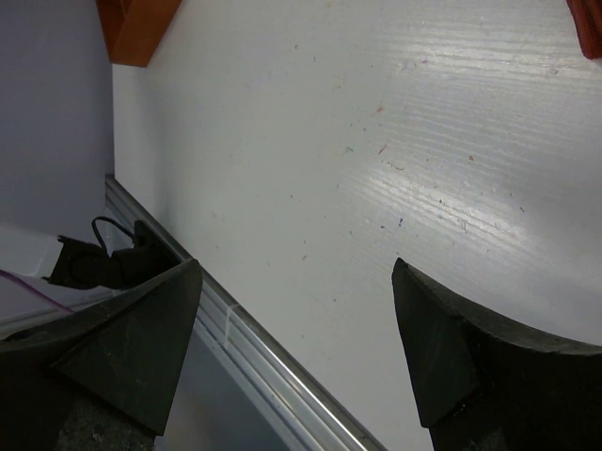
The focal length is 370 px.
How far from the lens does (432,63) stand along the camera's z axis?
0.726 ft

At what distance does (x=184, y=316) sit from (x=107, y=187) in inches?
29.12

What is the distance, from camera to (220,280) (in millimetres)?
460

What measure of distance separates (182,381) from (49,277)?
271 mm

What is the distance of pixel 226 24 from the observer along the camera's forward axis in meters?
0.375

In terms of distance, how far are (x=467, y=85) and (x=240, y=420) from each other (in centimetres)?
45.7

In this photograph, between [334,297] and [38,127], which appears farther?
[38,127]

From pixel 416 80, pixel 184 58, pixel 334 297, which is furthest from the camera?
pixel 184 58

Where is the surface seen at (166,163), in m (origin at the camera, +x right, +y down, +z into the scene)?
(-0.208, -0.088, 0.538)

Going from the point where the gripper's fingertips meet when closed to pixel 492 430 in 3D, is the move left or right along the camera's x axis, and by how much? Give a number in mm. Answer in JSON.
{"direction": "right", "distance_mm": 40}

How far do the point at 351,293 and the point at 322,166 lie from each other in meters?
0.105

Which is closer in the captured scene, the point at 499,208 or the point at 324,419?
the point at 499,208

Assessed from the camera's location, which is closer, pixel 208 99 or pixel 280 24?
pixel 280 24

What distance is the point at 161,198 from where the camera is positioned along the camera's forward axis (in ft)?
1.866

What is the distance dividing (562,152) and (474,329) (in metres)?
0.144

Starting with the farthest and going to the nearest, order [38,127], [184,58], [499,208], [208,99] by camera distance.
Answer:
[38,127] → [184,58] → [208,99] → [499,208]

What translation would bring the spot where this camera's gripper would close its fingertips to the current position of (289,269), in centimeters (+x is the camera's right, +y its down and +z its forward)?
(-1.3, 2.5, 20.4)

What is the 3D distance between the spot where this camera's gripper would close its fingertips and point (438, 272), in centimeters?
12.6

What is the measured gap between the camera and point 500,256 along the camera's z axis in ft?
0.680

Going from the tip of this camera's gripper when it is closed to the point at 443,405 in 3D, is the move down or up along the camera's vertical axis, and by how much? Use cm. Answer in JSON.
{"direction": "down", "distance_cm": 2.7}

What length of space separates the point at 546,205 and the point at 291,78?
0.720 ft

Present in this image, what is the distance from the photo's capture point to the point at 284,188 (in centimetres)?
34.2

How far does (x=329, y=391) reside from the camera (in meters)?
0.331

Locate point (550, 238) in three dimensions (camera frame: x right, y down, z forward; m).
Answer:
(0.124, 0.007, 0.187)

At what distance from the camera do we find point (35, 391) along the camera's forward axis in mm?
60

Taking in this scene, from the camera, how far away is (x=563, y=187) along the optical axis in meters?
0.180

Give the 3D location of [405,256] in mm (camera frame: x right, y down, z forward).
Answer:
(67, 23, 254)
